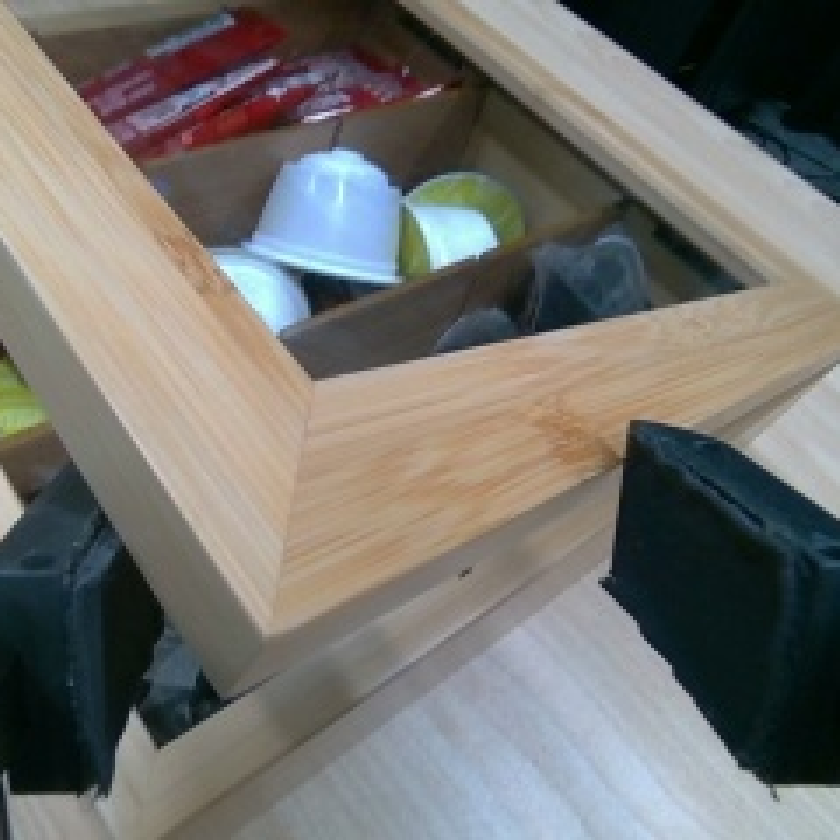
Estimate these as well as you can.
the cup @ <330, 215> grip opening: 39 mm
